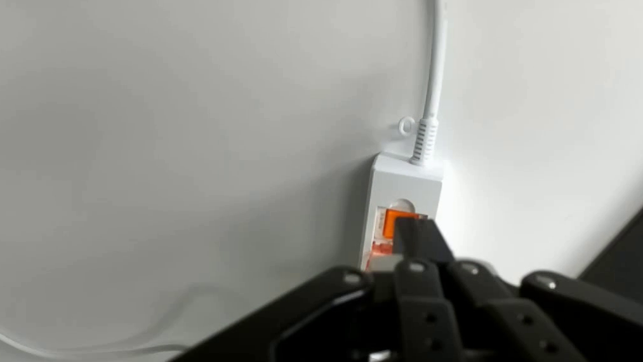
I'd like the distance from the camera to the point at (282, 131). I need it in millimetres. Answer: 355 millimeters
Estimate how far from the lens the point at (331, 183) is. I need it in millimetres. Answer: 358 millimeters
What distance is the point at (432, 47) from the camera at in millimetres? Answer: 306 millimeters
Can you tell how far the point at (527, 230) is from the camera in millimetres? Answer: 329 millimeters
